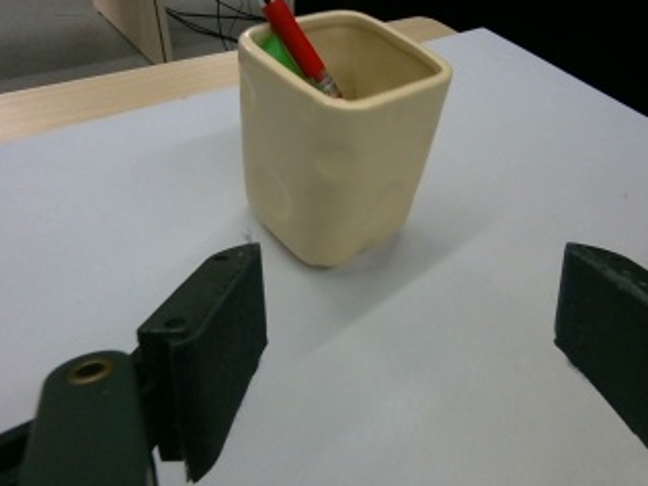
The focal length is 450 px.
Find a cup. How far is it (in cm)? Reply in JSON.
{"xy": [335, 150], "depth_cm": 19.1}
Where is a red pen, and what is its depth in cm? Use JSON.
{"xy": [300, 44], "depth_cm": 22.0}
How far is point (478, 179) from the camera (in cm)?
35.2
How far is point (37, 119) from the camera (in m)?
0.343
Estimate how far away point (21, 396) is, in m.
0.189
